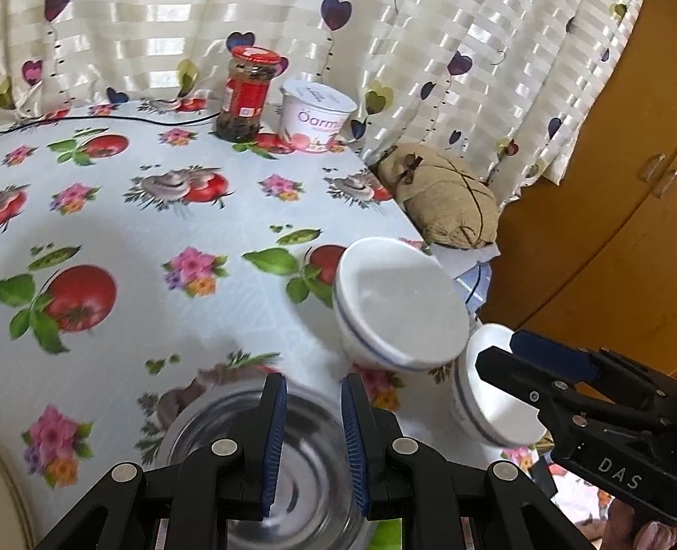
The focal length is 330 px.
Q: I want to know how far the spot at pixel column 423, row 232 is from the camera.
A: 65.2 centimetres
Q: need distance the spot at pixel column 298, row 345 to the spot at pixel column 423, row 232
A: 46.7 centimetres
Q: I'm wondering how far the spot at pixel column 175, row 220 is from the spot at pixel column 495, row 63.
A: 79.5 centimetres
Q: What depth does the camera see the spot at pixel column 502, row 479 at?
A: 5.9 centimetres
